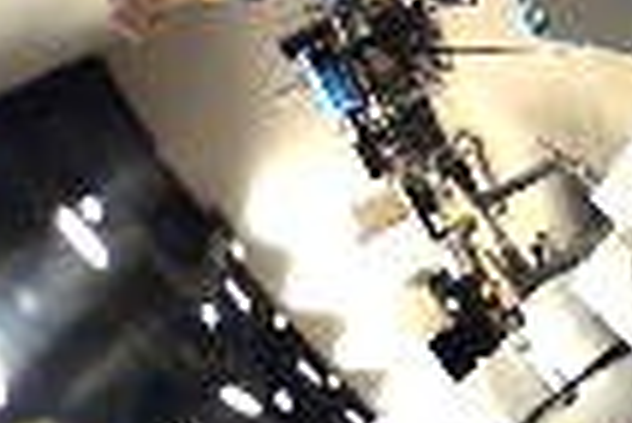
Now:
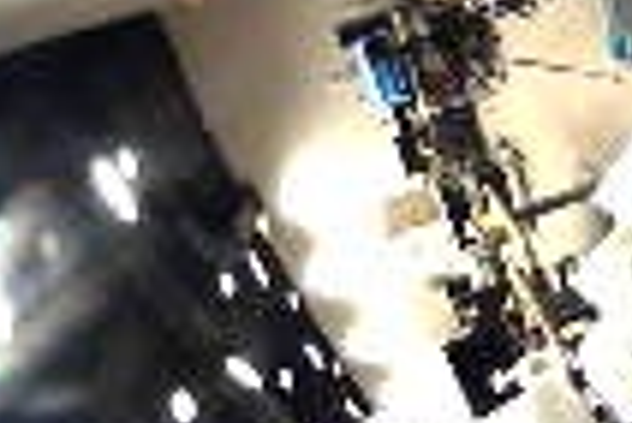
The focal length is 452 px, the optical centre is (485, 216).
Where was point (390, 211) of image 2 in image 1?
[360, 216]
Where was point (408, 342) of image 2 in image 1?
[397, 343]
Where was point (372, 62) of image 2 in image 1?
[320, 71]
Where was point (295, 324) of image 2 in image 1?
[284, 344]
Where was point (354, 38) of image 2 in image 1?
[299, 50]
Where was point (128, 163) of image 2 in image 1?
[93, 209]
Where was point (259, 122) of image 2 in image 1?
[217, 147]
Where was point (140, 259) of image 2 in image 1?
[119, 302]
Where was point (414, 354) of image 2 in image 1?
[404, 354]
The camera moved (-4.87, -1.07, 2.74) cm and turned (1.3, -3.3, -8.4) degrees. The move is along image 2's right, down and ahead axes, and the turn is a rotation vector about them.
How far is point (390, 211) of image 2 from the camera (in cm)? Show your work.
Match in image 1: (360, 216)
Lens distortion: small
Corrected for the turn = (360, 216) rotated by (-1.3, 3.3, 8.4) degrees = (388, 210)
Parallax in x = 388 − 390 = -2 px, too small to triangulate
Estimated depth ≈ 589.4 cm
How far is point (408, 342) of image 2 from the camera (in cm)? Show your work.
Match in image 1: (397, 343)
Lens distortion: small
Corrected for the turn = (397, 343) rotated by (-1.3, 3.3, 8.4) degrees = (405, 340)
Parallax in x = 405 − 408 = -3 px, too small to triangulate
Estimated depth ≈ 660.4 cm
